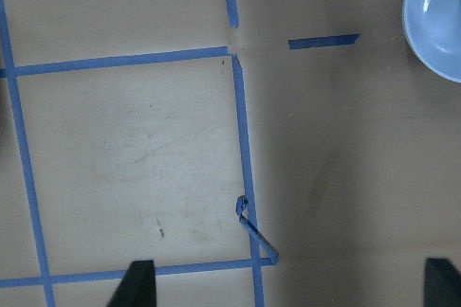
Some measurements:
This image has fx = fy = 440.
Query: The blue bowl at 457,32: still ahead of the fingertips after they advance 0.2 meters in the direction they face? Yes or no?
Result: Yes
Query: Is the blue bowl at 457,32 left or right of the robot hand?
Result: Right
